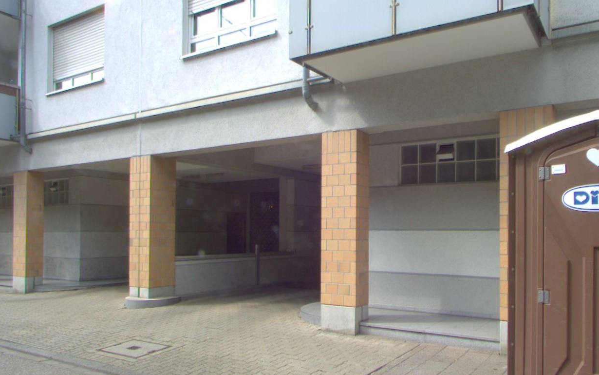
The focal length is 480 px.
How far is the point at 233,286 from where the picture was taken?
11.0 meters

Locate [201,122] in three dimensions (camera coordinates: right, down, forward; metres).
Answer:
(-1.69, -1.07, 8.69)

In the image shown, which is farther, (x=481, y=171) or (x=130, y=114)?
(x=130, y=114)

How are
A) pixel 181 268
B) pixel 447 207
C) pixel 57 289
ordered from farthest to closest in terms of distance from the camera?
pixel 57 289
pixel 181 268
pixel 447 207

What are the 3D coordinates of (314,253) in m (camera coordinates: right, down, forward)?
(0.45, 1.83, 13.68)

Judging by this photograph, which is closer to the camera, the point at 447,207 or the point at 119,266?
the point at 447,207

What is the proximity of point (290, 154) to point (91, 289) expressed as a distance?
5.55 metres

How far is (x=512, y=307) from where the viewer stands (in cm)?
531

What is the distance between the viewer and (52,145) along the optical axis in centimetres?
1157

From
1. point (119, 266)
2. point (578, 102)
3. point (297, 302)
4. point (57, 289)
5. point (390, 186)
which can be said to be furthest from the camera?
point (119, 266)

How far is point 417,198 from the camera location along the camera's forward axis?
24.8 ft

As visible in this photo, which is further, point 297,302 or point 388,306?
point 297,302

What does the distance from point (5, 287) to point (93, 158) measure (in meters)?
4.83

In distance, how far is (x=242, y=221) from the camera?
1820 centimetres

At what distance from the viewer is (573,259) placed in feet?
9.47

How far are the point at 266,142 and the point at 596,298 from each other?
5.78 m

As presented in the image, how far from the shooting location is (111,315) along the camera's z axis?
856cm

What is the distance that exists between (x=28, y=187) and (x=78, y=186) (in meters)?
1.29

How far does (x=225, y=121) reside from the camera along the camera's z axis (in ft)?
27.4

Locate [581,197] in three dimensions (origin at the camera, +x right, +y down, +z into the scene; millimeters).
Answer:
(1788, 55, 2873)

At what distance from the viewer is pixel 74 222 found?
13284mm

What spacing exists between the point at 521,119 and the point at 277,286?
7.95 m

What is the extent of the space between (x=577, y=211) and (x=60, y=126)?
36.7 ft
